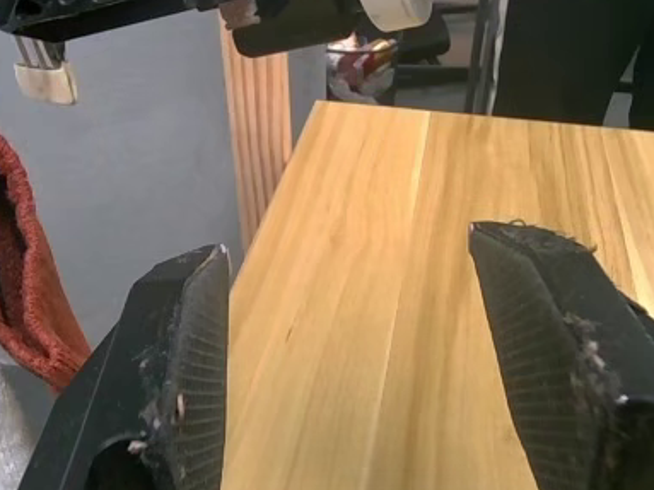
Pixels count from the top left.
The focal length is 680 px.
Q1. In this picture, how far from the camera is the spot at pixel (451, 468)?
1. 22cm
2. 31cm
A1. 2

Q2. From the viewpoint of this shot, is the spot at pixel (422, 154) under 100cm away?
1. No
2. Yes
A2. 2

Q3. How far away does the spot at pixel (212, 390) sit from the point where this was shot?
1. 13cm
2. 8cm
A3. 2

